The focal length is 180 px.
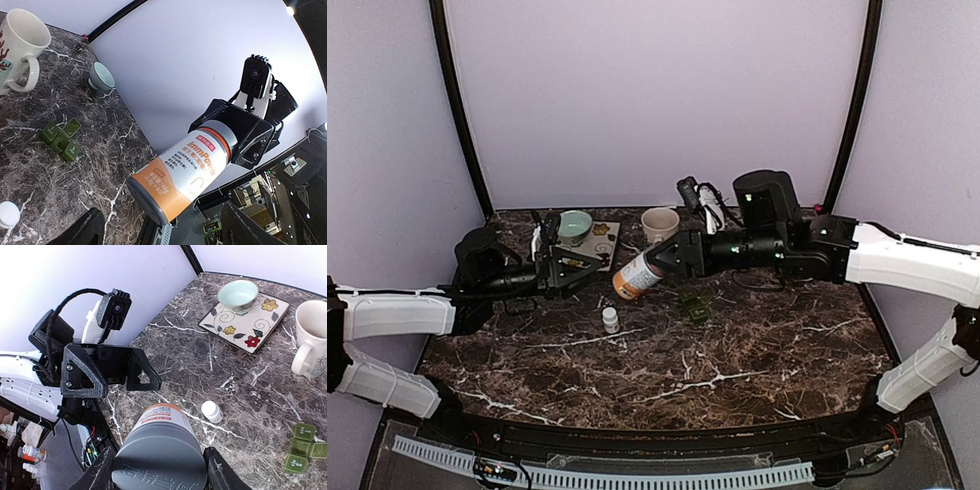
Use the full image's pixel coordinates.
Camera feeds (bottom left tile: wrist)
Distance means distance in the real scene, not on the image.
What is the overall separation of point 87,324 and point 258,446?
1.191 feet

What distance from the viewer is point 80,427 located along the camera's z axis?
57.4 centimetres

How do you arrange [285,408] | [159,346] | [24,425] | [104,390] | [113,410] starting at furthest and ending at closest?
[24,425]
[159,346]
[113,410]
[285,408]
[104,390]

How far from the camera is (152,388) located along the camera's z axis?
0.227 meters

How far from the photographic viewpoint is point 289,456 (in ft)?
0.695

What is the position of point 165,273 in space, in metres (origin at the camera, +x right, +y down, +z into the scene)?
(0.031, -0.408, 0.685)

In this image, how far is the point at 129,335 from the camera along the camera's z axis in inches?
28.40

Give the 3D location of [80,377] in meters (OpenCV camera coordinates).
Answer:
(-0.095, 0.012, 0.199)

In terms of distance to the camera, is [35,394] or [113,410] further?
[113,410]

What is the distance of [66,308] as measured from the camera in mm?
540

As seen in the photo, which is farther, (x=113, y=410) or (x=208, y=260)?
(x=208, y=260)

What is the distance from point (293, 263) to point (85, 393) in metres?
0.617

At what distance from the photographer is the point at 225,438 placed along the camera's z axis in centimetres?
32.0

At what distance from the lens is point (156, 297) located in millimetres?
713

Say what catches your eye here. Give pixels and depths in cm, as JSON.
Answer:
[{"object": "bottle", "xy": [161, 441], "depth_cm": 8.0}]

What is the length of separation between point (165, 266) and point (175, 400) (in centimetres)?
56.8

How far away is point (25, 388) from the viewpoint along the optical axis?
38.1cm

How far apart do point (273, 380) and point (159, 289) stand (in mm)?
579
